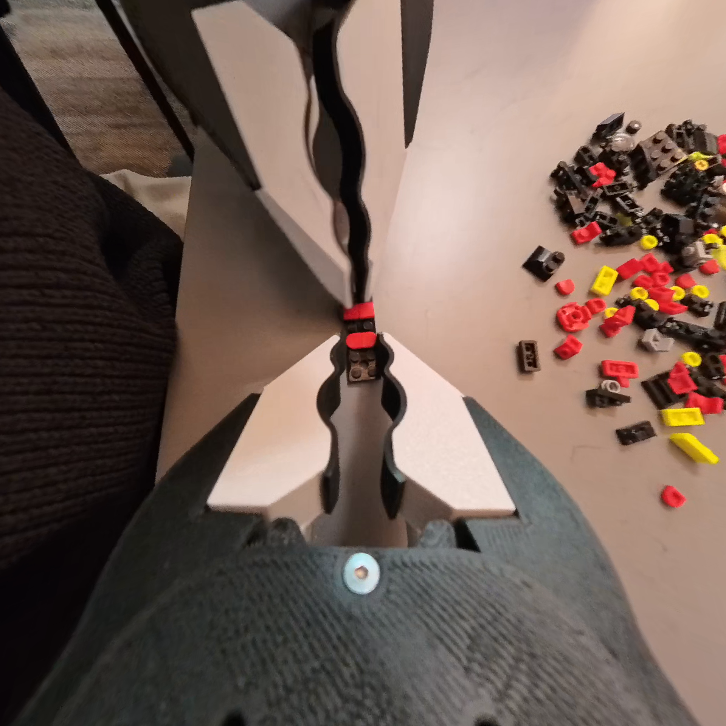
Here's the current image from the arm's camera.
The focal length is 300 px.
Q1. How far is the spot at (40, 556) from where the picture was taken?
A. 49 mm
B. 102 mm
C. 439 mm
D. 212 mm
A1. B.

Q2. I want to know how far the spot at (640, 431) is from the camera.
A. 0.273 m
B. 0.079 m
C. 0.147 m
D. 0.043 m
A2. C.

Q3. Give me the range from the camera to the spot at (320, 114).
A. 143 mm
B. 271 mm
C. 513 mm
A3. A.

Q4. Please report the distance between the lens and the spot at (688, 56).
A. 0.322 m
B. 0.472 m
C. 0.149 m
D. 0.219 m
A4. D.

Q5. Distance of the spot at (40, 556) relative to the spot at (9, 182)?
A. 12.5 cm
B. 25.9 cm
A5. A.

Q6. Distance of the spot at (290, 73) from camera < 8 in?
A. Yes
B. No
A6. A.

